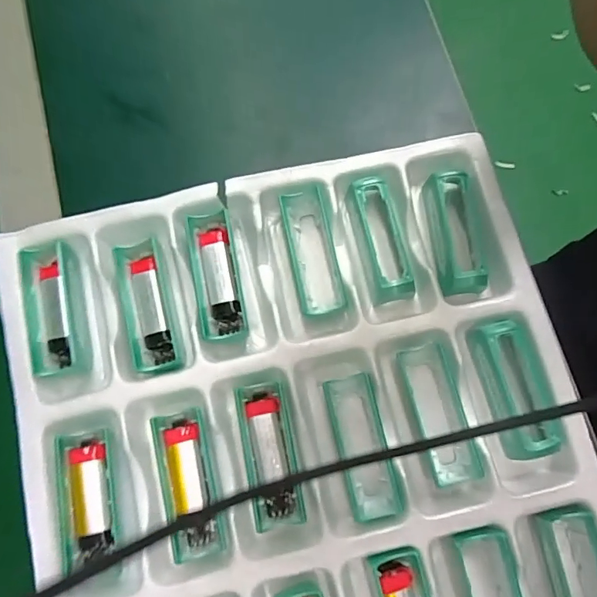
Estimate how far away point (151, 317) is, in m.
0.274
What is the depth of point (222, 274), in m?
0.279
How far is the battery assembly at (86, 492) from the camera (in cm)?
25.6
